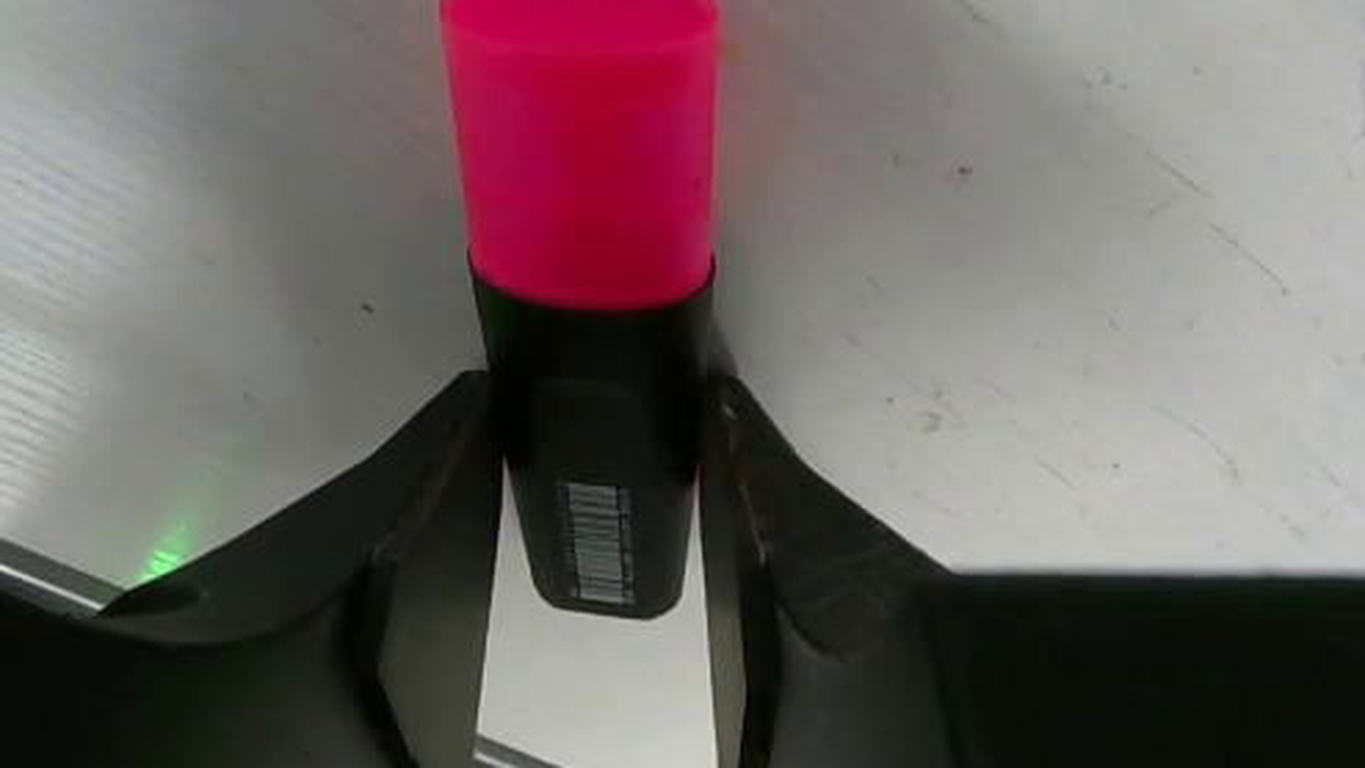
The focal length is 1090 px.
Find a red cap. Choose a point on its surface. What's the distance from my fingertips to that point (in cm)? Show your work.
Where the fingertips would meet: pixel (603, 398), depth ≈ 14.9 cm
Red cap: pixel (581, 64), depth ≈ 9.4 cm
Ahead = object depth - fingertip depth = 9.4 - 14.9 = -5.5 cm
Right of the fingertips ≈ 0.0 cm
Down from the fingertips ≈ -3.5 cm
Distance = sqrt(ahead^2 + right^2 + down^2) = sqrt((-5.5)^2 + 0.0^2 + (-3.5)^2) = 6.5 cm
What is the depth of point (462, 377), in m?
0.138
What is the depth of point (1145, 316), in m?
0.128
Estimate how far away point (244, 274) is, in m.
0.136
